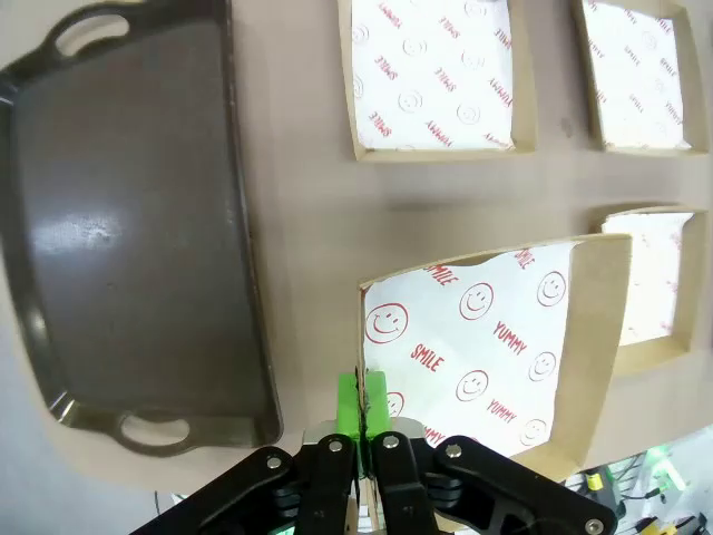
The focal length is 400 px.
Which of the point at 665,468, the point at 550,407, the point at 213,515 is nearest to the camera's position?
the point at 213,515

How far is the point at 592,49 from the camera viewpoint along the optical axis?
25.7 cm

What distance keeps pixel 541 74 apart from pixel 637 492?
73.5 cm

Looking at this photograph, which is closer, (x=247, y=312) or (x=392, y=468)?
(x=392, y=468)

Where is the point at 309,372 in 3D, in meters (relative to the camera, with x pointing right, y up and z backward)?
(-0.040, -0.086, -0.341)

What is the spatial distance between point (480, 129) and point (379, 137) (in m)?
0.078

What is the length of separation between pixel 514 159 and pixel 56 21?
17.74 inches

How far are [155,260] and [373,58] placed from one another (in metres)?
0.240

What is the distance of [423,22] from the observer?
0.860ft

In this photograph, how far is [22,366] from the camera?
0.357 meters

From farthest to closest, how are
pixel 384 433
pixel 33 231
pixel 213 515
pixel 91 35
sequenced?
1. pixel 33 231
2. pixel 91 35
3. pixel 384 433
4. pixel 213 515

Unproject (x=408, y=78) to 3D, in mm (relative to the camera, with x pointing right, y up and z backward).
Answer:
(39, 144, -275)

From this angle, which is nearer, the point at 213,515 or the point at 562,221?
the point at 213,515

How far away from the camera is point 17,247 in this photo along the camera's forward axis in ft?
1.019

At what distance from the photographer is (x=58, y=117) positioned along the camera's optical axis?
0.930 ft

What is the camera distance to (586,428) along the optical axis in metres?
0.186

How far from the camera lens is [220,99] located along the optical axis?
0.281m

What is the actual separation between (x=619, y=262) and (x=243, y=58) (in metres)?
0.288

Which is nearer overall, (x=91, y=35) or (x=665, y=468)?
(x=91, y=35)

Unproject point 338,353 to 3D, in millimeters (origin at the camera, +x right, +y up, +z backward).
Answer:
(-15, -68, -335)

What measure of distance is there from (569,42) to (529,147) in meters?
0.111

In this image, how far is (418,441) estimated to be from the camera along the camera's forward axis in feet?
0.348

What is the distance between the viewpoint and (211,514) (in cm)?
7.6
